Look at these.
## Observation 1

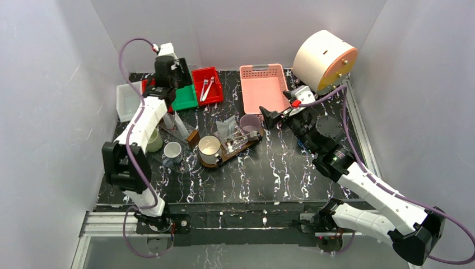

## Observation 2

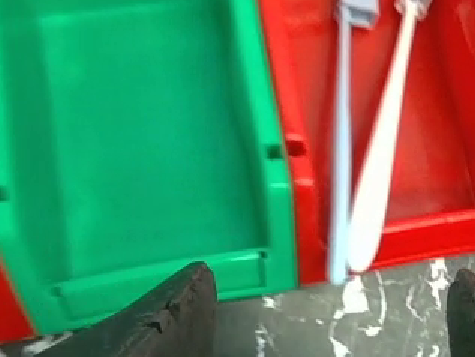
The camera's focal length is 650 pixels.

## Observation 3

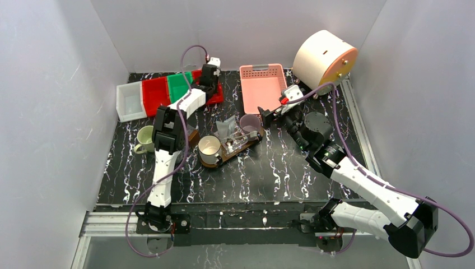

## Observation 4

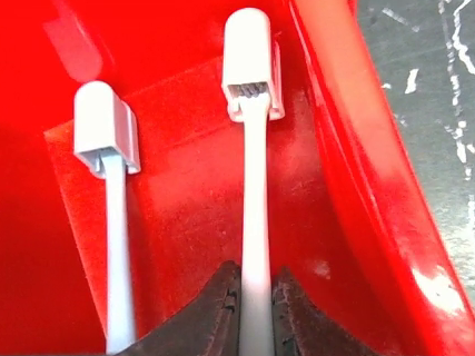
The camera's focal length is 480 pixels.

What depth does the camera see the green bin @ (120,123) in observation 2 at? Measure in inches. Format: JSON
{"result_in": 14.1}
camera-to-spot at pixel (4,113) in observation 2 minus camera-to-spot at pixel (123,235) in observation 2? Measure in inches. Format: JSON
{"result_in": -2.4}
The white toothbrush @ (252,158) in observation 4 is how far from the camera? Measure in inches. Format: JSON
{"result_in": 5.6}
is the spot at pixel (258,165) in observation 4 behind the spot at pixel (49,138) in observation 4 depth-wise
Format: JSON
{"result": false}
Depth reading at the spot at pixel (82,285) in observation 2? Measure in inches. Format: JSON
{"result_in": 11.7}
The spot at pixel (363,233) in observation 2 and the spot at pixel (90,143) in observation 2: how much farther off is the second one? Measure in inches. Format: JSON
{"result_in": 2.5}
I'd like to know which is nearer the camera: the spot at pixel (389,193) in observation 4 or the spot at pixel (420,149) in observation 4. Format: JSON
{"result": "spot at pixel (389,193) in observation 4"}
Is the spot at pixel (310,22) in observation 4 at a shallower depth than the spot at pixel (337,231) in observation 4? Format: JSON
{"result": true}
